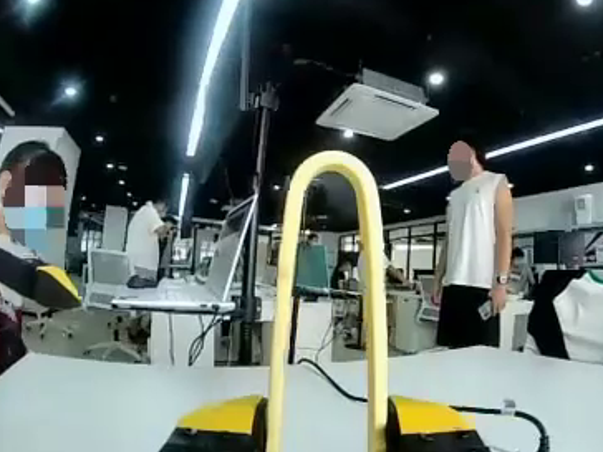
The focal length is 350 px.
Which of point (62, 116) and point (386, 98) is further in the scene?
point (62, 116)

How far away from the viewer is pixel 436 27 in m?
2.39

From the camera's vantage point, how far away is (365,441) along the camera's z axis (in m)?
0.36

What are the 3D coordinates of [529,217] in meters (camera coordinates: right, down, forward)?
(3.613, -0.171, 4.708)

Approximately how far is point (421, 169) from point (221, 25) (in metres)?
3.72

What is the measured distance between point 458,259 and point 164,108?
380.4 centimetres

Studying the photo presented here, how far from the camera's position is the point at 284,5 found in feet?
7.90

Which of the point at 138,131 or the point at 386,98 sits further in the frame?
the point at 138,131

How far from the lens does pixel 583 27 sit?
1746 mm

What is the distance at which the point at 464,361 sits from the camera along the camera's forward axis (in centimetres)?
74.8

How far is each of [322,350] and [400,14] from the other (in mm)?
2539

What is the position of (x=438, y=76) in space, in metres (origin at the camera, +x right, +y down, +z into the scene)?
(1.188, -1.342, 2.727)

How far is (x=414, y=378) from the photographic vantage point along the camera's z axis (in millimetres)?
624

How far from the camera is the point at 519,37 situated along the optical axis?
2185 millimetres

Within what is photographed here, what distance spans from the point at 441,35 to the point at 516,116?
1.58 meters

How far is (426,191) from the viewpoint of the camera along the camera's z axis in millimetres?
5440

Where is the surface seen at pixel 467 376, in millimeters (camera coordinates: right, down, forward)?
(343, 313, 616)

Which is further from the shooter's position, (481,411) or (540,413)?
(540,413)

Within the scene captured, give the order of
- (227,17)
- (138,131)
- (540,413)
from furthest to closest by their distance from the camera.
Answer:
(138,131) > (227,17) > (540,413)

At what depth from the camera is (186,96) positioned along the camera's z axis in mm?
3734

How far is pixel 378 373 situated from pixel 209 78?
312.1cm

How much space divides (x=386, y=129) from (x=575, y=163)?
10.073ft

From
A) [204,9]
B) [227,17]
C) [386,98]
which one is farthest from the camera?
[386,98]
